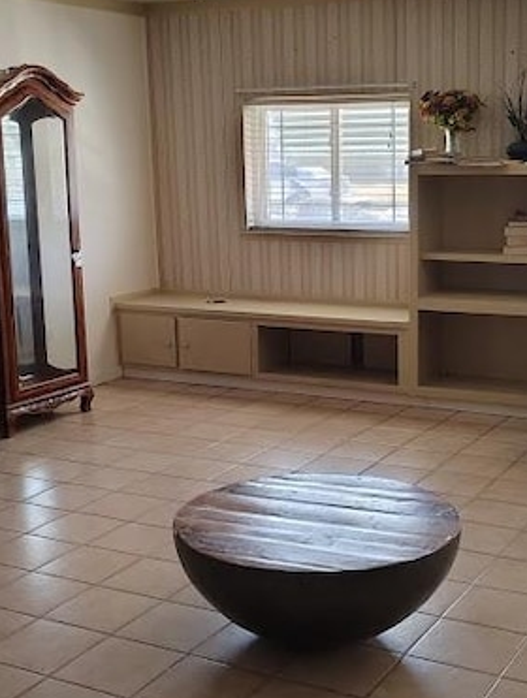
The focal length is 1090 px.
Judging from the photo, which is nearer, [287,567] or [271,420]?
[287,567]

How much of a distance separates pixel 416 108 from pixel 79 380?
2.60 metres

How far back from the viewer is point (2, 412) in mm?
5866

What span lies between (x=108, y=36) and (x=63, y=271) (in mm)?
1740

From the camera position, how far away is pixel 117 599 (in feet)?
12.5

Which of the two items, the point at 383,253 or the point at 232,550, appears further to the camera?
the point at 383,253

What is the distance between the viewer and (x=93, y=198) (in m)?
7.03

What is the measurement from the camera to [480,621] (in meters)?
3.56

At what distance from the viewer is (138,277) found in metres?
7.51

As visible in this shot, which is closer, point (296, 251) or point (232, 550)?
point (232, 550)

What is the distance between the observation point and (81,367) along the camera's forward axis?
645 centimetres

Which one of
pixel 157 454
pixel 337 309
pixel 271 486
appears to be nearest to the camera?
pixel 271 486

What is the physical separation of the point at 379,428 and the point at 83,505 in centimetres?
182

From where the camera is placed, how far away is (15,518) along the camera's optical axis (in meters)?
4.67

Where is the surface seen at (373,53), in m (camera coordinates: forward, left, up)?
(6.64, -0.68, 1.81)

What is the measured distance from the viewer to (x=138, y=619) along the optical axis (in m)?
3.65

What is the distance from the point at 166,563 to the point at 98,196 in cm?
354

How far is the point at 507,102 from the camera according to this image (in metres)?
6.24

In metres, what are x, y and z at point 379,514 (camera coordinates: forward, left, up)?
(3.49, -0.37, -0.53)

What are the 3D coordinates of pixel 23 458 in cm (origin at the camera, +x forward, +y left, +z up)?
(557, 122, -56)

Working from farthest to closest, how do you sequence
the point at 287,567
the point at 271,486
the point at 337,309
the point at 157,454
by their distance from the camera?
the point at 337,309, the point at 157,454, the point at 271,486, the point at 287,567

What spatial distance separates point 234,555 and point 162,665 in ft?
1.55

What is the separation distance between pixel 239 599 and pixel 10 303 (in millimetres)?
3114
